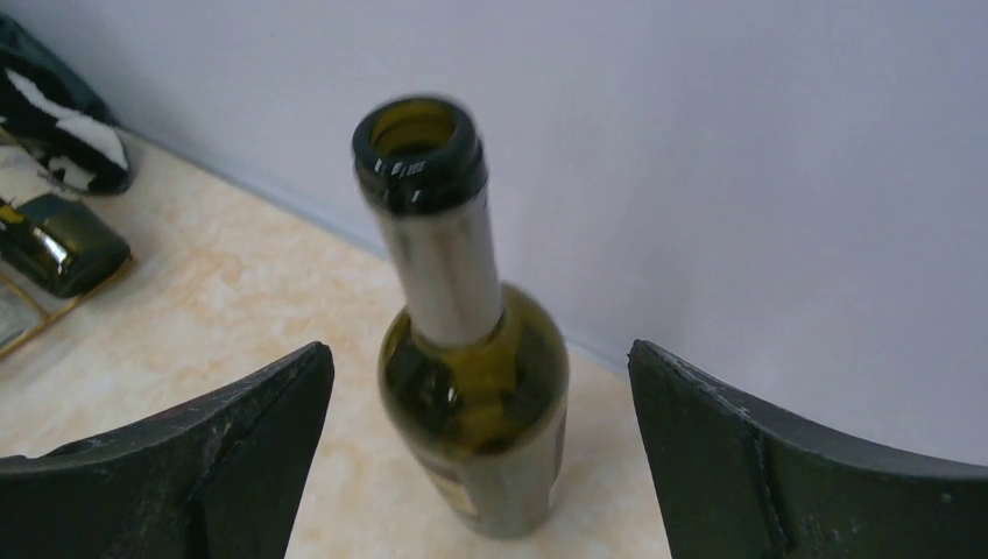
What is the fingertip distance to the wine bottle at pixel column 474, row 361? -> 0.4 in.
